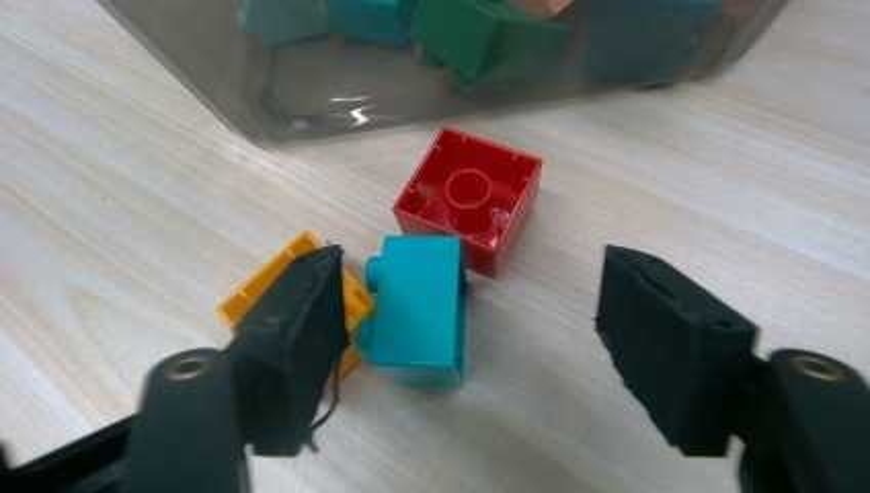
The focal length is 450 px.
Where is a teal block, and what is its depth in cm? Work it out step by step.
Position in the image: (282, 21)
Opposite edges: (239, 23), (327, 23)
Size in pixels = 327 - 239 = 88 px
True size ≈ 2.2 cm
Depth = focal length · true size / size in pixels = 450 · 2.2 / 88 = 11.3 cm
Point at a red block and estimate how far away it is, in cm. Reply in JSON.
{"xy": [466, 198], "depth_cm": 13.4}
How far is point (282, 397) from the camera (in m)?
0.066
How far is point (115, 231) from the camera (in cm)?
16.2
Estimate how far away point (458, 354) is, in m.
0.108
